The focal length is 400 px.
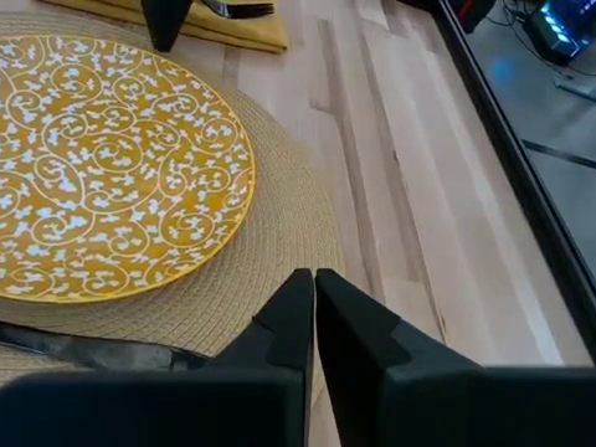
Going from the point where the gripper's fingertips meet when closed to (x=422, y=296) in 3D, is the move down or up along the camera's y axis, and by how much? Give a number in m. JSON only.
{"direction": "down", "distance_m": 0.034}

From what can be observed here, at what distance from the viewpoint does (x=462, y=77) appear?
21.59 inches

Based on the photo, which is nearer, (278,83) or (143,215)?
(143,215)

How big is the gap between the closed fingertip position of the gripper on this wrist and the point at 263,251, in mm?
159

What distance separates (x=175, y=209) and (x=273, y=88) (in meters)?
0.189

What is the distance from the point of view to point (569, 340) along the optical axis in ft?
1.091

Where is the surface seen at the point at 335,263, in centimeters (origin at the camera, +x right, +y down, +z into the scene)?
(2.6, 2.8, 28.7)

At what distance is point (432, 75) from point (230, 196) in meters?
0.380

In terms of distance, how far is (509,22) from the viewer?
321.3cm

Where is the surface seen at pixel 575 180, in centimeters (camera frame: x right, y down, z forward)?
(147.0, -22.7, 222.4)

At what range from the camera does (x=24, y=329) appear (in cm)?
19.2

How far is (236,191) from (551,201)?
1.098ft

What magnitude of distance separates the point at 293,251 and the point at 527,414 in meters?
0.242

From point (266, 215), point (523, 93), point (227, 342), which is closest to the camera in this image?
point (227, 342)

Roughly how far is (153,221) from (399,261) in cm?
18.1

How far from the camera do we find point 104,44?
28.5cm

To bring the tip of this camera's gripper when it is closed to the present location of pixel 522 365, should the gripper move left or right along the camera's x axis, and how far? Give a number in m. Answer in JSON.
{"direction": "right", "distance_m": 0.158}

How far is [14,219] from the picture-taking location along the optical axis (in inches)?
8.38

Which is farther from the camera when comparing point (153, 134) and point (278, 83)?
point (278, 83)

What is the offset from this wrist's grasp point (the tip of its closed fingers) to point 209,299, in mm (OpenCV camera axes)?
(-56, 26, 126)

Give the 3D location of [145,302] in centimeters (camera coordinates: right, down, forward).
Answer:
(-8.6, 4.4, 22.2)

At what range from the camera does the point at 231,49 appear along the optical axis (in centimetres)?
39.9

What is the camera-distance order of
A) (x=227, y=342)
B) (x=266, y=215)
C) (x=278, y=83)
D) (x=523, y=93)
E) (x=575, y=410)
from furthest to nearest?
(x=523, y=93) > (x=278, y=83) > (x=266, y=215) > (x=227, y=342) > (x=575, y=410)

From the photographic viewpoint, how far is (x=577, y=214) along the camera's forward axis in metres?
2.048

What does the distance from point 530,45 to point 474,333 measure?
3.517 meters

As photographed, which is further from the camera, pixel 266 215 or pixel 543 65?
pixel 543 65

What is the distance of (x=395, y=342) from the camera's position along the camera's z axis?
6.7cm
